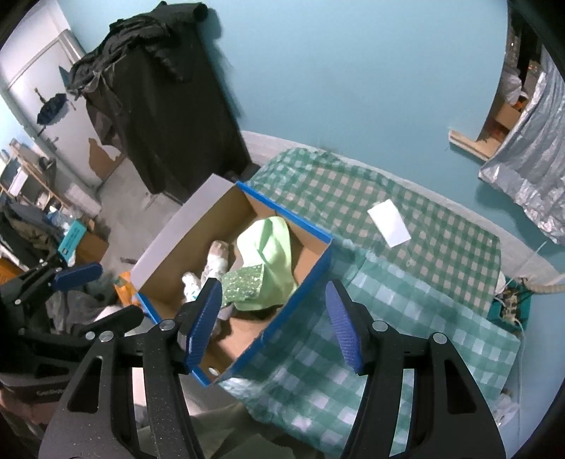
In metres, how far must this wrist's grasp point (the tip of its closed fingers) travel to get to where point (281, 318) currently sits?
0.237

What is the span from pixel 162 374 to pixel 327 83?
83.9 centimetres

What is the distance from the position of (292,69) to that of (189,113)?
0.487m

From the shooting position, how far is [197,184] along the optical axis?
1073 millimetres

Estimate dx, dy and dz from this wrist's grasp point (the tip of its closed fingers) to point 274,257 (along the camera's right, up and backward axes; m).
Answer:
(0.000, -0.015, -0.255)

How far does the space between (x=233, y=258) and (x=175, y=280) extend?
0.445 feet

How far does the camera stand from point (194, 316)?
8.3 cm

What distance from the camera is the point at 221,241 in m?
0.451

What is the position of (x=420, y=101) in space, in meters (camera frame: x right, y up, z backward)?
(0.458, 0.396, -0.478)

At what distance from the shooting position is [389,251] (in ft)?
2.331

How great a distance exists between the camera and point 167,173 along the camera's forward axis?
0.906m

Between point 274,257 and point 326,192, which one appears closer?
point 274,257

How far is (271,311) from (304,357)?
0.360 ft

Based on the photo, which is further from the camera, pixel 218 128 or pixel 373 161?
pixel 218 128

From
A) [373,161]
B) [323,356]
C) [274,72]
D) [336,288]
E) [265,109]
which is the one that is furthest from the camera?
[265,109]

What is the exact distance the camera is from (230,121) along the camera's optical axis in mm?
1060

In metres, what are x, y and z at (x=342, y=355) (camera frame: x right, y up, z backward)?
(0.123, -0.226, -0.328)

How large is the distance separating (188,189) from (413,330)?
3.531 ft

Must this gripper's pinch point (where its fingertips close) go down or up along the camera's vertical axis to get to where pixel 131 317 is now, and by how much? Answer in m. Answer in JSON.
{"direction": "down", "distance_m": 0.025}

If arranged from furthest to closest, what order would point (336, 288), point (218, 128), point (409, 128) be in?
1. point (218, 128)
2. point (409, 128)
3. point (336, 288)

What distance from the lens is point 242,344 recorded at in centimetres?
37.0

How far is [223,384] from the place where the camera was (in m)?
0.334

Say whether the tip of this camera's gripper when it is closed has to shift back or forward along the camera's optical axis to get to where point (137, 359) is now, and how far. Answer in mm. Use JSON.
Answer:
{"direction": "back", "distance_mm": 68}

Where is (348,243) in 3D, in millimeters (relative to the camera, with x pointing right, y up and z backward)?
(153, -30, -427)

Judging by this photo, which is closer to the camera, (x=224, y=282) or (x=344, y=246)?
(x=224, y=282)

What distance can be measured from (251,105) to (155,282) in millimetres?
912

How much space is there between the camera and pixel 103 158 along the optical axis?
2.014 metres
